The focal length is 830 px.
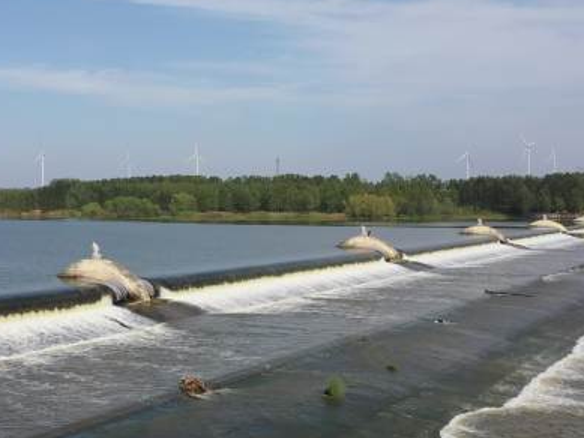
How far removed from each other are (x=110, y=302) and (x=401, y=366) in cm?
1116

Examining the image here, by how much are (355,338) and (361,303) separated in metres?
8.71

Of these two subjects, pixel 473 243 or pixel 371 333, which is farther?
pixel 473 243

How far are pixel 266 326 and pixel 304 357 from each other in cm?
543

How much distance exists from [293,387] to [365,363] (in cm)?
349

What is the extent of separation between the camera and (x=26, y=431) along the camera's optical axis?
14.2 metres

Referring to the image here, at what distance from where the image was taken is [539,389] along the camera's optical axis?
19.1 meters

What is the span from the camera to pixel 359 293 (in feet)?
123

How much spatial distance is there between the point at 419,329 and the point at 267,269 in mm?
11457

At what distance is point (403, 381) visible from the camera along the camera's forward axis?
63.6 ft

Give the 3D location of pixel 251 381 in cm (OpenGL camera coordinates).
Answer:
(-93, -372, -1877)

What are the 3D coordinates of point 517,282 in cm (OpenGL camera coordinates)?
(1161, -331, -4358)

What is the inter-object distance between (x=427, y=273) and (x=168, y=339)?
26242 mm

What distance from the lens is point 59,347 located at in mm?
21937

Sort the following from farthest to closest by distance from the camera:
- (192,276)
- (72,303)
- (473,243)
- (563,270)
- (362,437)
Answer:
(473,243) > (563,270) > (192,276) > (72,303) > (362,437)

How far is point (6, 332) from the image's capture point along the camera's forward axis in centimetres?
2213

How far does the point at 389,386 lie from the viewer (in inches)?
743

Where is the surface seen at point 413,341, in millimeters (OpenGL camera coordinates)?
(3594, -3640, -24778)

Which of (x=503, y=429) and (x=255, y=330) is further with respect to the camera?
(x=255, y=330)

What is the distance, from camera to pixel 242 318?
2846 centimetres

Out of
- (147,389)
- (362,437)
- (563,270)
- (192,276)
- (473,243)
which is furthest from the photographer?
(473,243)

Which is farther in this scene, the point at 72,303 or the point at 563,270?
the point at 563,270

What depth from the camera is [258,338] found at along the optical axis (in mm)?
24690
